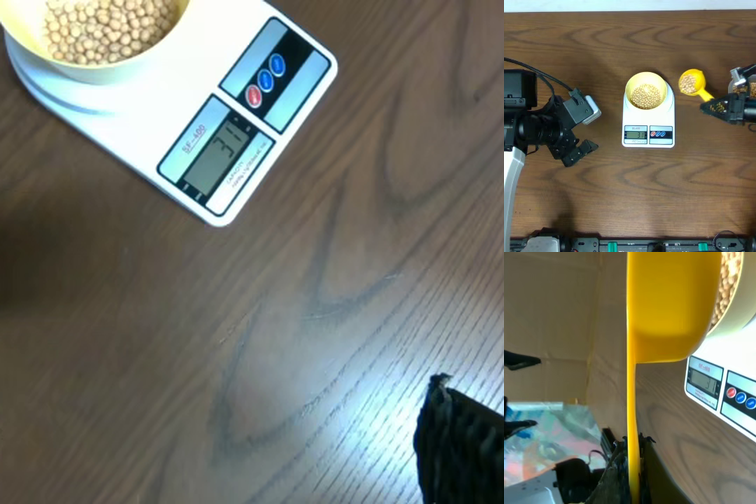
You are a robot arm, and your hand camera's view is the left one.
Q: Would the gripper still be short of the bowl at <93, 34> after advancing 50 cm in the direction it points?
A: No
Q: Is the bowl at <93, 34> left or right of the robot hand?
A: left
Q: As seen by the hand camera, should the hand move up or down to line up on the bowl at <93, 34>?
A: up
